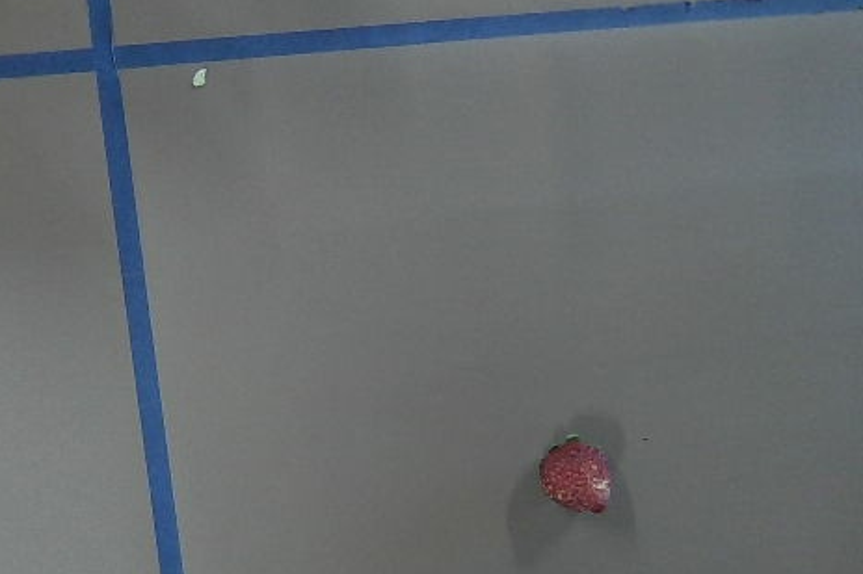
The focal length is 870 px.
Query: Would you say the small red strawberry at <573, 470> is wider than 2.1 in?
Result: No.
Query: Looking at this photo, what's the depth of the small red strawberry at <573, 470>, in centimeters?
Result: That's 37 cm.
